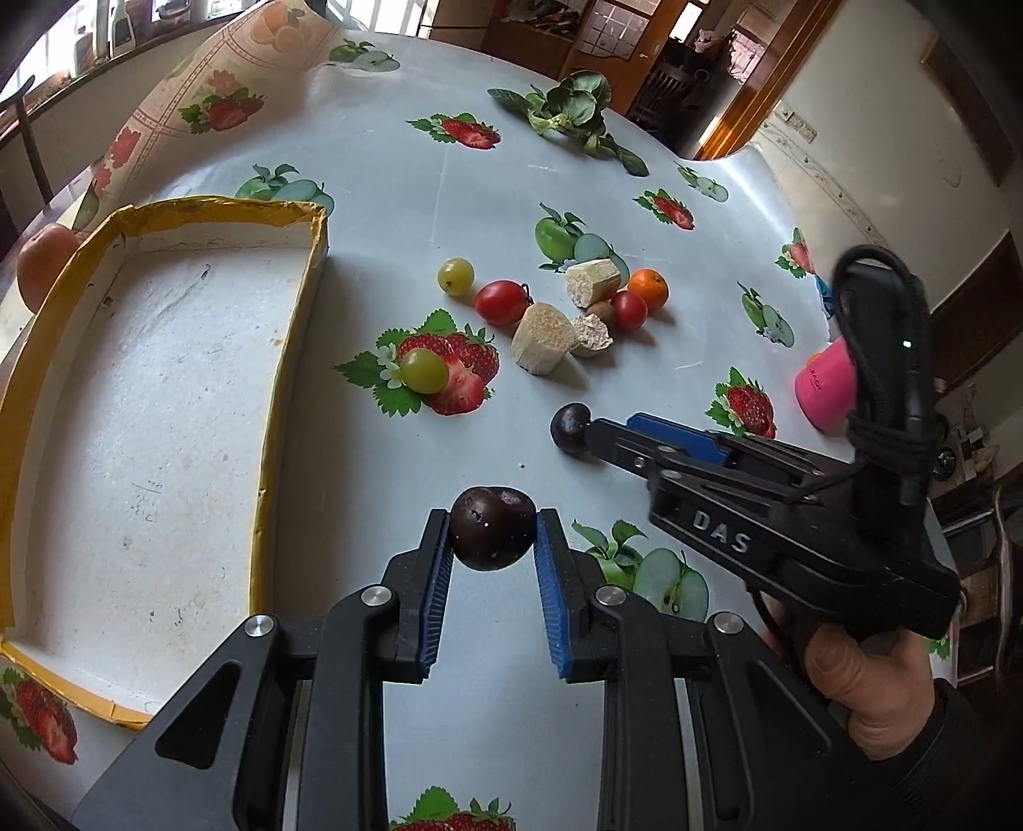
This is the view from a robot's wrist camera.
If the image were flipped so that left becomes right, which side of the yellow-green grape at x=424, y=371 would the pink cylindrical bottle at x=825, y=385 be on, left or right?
left
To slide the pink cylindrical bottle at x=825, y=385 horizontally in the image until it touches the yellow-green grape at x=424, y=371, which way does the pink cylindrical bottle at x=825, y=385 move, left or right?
left
